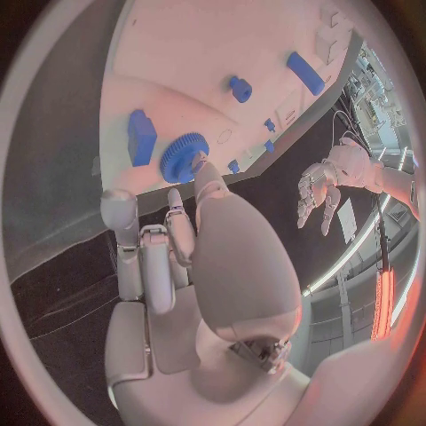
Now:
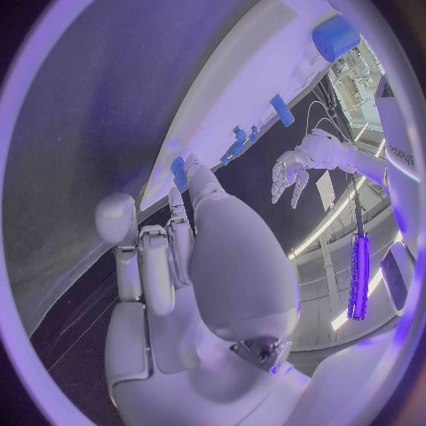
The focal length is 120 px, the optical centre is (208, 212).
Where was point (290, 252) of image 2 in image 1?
[306, 288]
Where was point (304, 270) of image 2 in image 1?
[318, 308]
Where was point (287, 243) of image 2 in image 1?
[303, 279]
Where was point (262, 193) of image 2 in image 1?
[279, 220]
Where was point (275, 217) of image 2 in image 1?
[292, 249]
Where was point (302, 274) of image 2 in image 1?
[315, 312]
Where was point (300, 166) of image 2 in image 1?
[329, 182]
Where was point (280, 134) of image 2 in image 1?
[301, 155]
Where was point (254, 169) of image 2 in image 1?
[272, 193]
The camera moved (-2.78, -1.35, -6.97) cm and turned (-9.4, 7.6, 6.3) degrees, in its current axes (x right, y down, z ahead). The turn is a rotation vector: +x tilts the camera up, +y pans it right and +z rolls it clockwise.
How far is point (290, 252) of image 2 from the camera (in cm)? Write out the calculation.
In image 1: (306, 288)
Lens distortion: too large to triangulate
Estimated depth ≈ 114.0 cm
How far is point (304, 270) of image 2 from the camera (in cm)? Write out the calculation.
In image 1: (318, 308)
Lens distortion: too large to triangulate
Estimated depth ≈ 210.9 cm
